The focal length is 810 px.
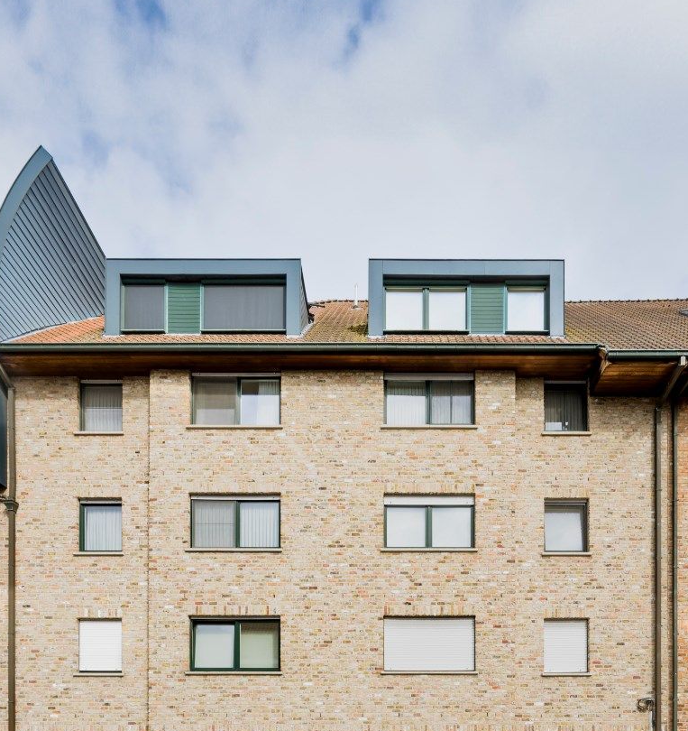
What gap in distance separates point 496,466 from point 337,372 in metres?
3.85

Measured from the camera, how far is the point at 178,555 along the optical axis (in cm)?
1650

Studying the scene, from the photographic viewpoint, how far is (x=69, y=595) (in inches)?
652

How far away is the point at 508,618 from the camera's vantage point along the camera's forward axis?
16.2m

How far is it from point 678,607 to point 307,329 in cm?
996

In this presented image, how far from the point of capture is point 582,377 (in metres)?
17.6

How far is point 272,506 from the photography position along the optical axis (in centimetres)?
1682

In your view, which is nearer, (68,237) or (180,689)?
(180,689)

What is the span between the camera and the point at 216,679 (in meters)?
16.1

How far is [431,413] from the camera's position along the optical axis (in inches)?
679

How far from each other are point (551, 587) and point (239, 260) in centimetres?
971

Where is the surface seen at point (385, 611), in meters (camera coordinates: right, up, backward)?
(0.84, -4.99, -16.27)

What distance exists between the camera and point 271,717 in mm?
15946

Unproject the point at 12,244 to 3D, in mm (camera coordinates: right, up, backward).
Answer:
(-7383, 2687, -18314)

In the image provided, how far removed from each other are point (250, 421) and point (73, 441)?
147 inches

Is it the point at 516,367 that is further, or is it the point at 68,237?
the point at 68,237

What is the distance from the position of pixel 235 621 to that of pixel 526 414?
7468 mm

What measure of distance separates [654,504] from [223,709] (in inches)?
387

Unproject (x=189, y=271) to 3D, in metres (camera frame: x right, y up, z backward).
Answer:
(-3.42, 2.08, -18.19)

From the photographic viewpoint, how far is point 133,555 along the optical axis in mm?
16646
